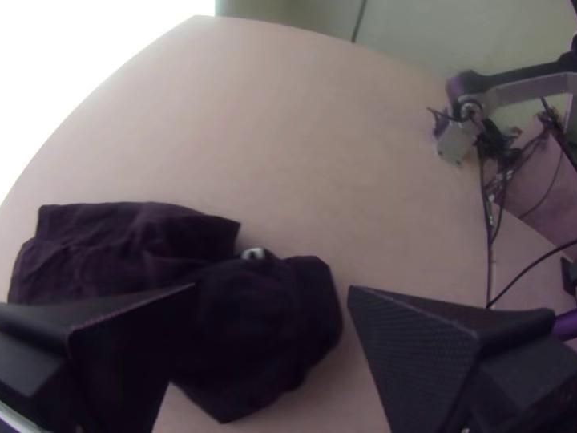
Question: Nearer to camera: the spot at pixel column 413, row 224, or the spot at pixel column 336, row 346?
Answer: the spot at pixel column 336, row 346

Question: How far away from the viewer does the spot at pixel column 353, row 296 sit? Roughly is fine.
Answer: 11 centimetres

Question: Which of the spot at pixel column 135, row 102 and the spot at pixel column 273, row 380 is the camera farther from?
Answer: the spot at pixel column 135, row 102

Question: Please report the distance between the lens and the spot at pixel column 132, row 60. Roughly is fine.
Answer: 46 centimetres

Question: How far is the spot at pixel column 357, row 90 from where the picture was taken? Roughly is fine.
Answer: 47 centimetres

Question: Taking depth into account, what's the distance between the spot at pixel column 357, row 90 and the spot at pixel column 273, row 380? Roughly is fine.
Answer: 48 centimetres

